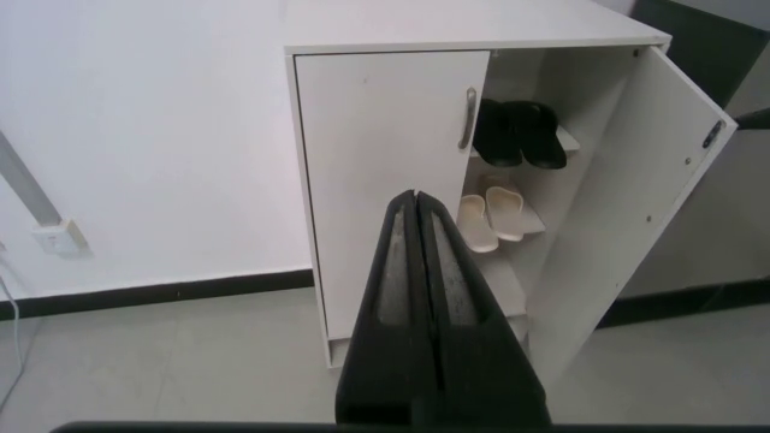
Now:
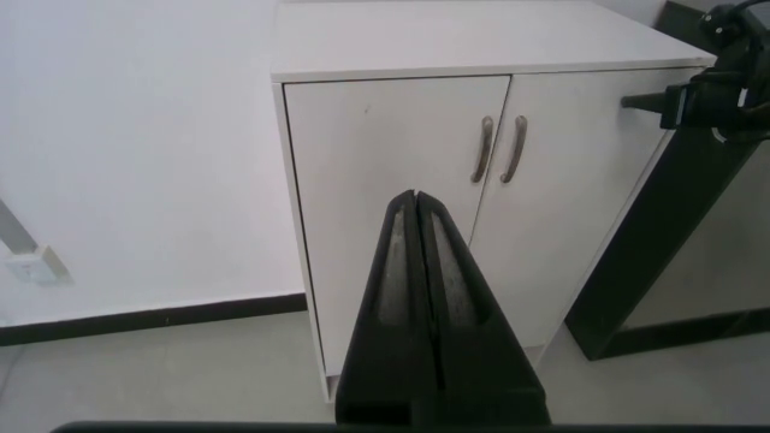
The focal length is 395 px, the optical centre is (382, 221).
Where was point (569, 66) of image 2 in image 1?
[541, 43]
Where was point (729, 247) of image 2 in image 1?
[699, 218]
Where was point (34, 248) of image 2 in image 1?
[59, 221]
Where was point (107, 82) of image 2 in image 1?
[132, 64]
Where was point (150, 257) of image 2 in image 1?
[165, 232]
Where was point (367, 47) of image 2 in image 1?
[366, 27]
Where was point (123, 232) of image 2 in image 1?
[141, 207]
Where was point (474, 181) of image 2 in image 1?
[461, 147]
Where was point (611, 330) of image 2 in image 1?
hidden
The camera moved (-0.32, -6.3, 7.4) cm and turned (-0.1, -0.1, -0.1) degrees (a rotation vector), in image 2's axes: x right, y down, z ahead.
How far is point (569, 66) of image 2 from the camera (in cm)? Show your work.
In image 1: (541, 43)
Lens distortion: small
Without the rotation = (541, 43) rotated by (0.1, 0.1, 0.1) degrees = (542, 42)
Shift in x = 542 − 569 = -27 px
Pixels from centre = 542 − 382 = 160 px
Depth = (focal length × move right − pixels from centre × move ahead) ÷ shift = (395 × (-0.32) − 160 × 7.4) ÷ (-27) = (-126.4 − 1184) ÷ (-27) = -1310.4 ÷ (-27) = 48.5 cm
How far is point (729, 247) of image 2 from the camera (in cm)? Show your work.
In image 1: (699, 218)
Lens distortion: small
Without the rotation = (699, 218) rotated by (0.1, 0.1, 0.1) degrees = (700, 218)
Shift in x = 700 − 729 = -29 px
Pixels from centre = 700 − 382 = 318 px
Depth = (focal length × move right − pixels from centre × move ahead) ÷ shift = (395 × (-0.32) − 318 × 7.4) ÷ (-29) = (-126.4 − 2353.2) ÷ (-29) = -2479.6 ÷ (-29) = 85.5 cm
